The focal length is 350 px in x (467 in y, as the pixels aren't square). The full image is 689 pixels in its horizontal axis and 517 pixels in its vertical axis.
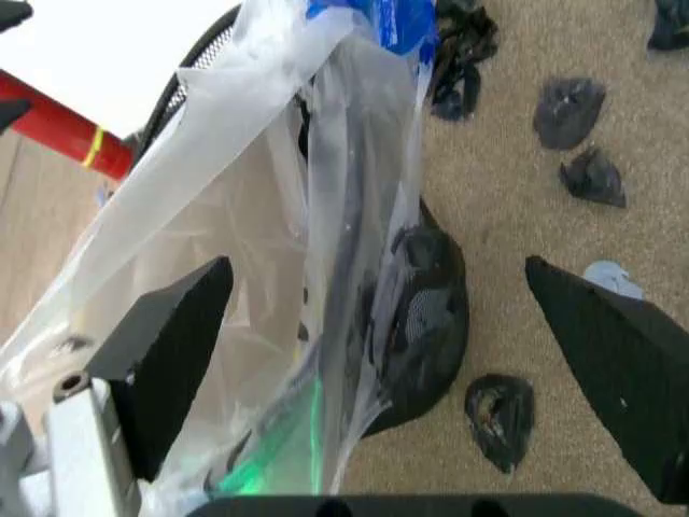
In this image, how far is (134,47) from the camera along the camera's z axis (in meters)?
0.613

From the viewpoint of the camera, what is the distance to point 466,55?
0.433 metres

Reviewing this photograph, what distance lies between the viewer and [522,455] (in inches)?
12.58

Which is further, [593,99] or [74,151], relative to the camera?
[74,151]

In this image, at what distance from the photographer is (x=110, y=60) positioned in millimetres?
641

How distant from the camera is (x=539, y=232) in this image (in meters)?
0.357

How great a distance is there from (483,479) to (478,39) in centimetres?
37.8

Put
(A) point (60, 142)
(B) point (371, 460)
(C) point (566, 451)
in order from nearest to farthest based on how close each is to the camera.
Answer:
(C) point (566, 451), (B) point (371, 460), (A) point (60, 142)

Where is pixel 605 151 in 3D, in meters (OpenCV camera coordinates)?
(0.261, -0.084, 0.339)

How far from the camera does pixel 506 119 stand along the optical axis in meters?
0.401

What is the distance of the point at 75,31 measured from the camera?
589 millimetres

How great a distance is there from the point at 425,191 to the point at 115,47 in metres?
0.582

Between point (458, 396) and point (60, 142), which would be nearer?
point (458, 396)

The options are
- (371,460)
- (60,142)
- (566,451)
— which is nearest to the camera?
(566,451)

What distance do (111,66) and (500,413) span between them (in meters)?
0.775

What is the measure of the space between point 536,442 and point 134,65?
772 millimetres

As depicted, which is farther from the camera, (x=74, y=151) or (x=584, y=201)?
(x=74, y=151)

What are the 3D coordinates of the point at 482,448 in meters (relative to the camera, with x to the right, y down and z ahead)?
(0.139, 0.134, 0.338)

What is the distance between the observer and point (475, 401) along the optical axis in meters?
0.349

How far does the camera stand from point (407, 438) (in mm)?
385

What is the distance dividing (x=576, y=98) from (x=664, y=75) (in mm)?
68

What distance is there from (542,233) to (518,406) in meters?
0.134

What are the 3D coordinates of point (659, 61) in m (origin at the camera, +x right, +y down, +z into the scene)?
(0.303, -0.145, 0.326)
